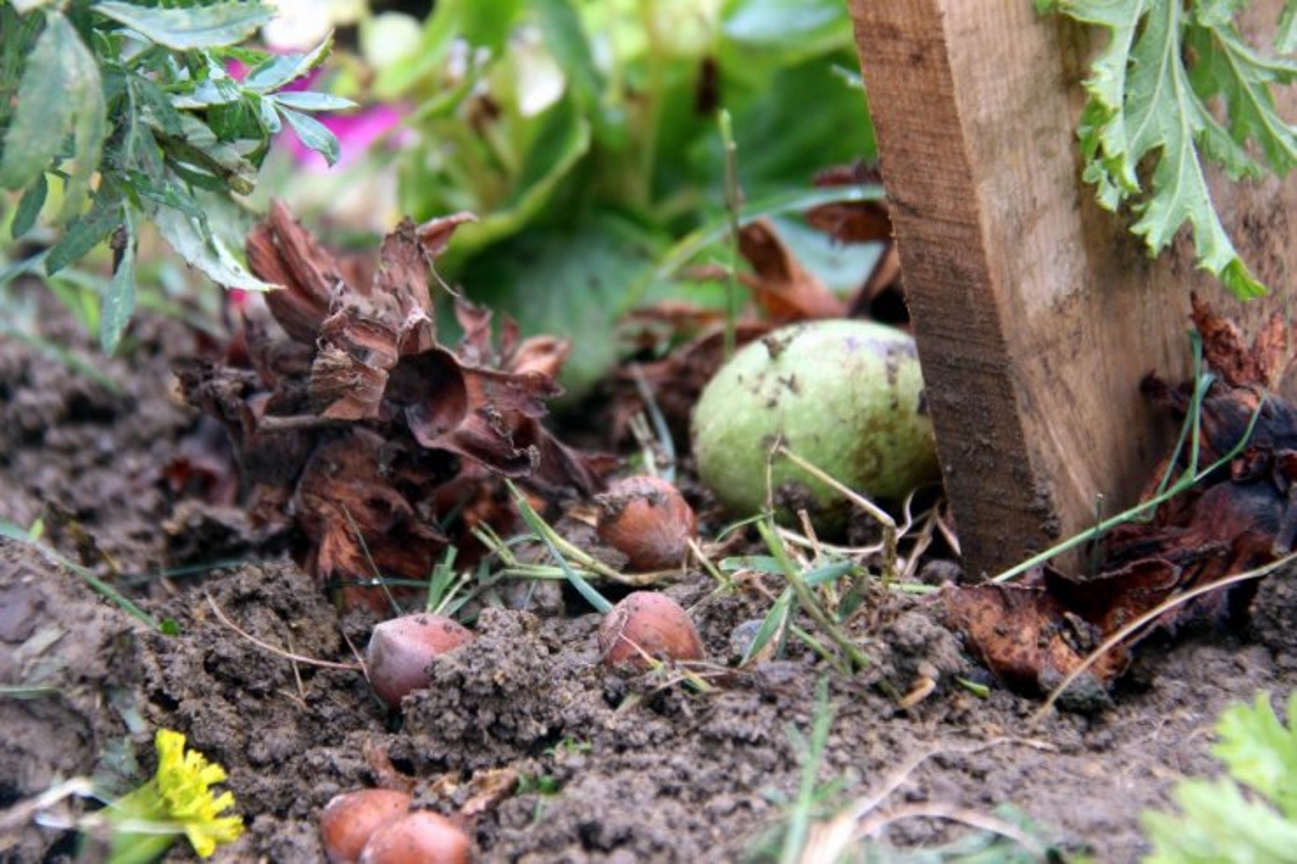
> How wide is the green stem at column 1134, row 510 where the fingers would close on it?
Close to 0.002 m.
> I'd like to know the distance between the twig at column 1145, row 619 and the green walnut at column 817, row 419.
0.091 m
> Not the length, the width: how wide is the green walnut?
About 0.043 m.
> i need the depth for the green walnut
Roughly 0.438 m.
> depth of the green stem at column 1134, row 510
Maybe 0.393 m.
